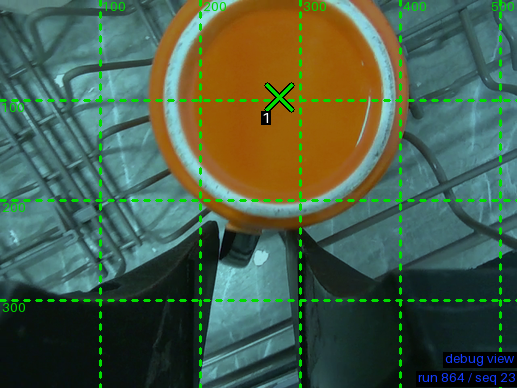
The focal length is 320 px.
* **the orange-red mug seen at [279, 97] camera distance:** 10 cm
